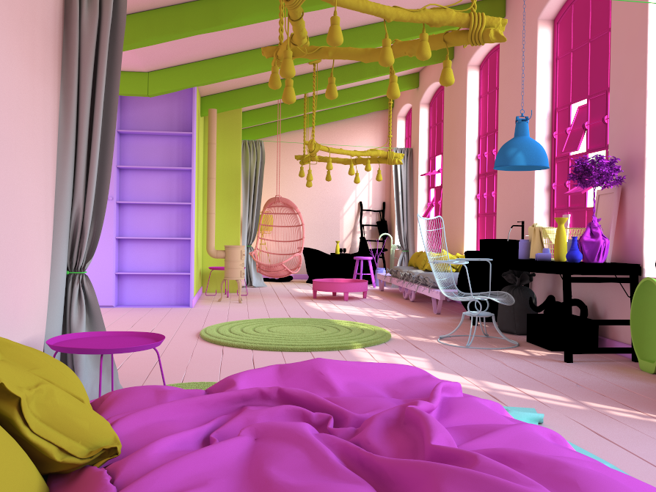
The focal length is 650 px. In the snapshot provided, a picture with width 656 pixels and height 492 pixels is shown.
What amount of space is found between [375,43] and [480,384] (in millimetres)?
5058

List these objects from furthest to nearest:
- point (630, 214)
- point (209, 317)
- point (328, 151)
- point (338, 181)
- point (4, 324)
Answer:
point (338, 181) → point (328, 151) → point (209, 317) → point (630, 214) → point (4, 324)

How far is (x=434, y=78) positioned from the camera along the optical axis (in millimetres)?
11371

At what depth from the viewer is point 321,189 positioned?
14375 mm

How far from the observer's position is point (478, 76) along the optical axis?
9785 mm

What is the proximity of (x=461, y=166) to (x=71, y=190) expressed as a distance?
6.97 metres

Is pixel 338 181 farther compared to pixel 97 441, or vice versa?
pixel 338 181

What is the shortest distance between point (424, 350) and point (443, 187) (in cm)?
544

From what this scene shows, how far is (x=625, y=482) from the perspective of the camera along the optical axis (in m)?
2.00

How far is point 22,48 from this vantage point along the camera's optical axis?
3.35 metres

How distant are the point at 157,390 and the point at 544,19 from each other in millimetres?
6661

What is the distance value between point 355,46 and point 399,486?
23.4 feet

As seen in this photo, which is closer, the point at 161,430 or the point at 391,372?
the point at 161,430

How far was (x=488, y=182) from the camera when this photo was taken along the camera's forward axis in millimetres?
9448

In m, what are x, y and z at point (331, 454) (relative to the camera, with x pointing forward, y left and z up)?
(1.82, -0.01, -0.58)

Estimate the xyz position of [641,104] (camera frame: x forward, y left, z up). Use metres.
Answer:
(5.52, -2.65, 1.20)

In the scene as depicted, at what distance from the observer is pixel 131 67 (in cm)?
754

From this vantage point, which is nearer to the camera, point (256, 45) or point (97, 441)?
point (97, 441)

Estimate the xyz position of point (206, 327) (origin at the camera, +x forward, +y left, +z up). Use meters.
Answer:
(6.70, 1.25, -0.84)

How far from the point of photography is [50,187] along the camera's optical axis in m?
3.89

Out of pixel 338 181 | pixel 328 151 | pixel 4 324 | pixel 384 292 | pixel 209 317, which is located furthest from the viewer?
pixel 338 181

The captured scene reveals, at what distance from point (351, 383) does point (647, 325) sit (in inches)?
138

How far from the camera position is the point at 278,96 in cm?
1000
